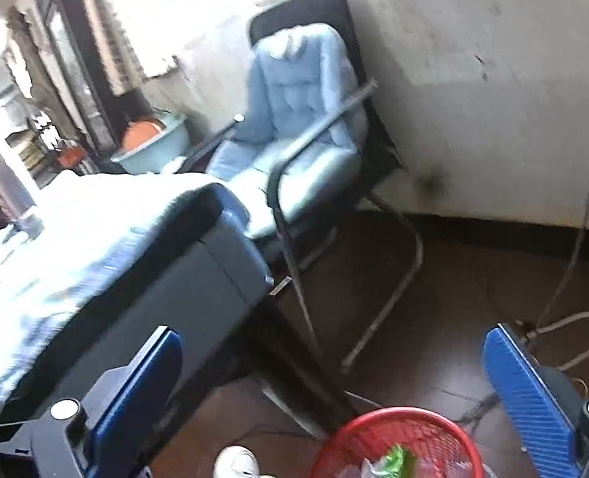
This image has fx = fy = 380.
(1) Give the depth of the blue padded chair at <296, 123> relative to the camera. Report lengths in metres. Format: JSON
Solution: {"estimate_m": 1.081}
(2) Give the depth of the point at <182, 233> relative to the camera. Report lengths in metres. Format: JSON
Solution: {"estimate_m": 0.288}
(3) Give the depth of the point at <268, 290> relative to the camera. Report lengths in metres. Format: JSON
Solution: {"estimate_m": 0.356}
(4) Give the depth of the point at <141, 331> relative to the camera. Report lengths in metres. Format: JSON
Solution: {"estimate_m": 0.271}
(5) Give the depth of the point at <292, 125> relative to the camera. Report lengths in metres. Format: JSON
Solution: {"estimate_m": 1.095}
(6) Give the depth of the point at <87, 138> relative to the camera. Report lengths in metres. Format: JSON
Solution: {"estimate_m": 2.304}
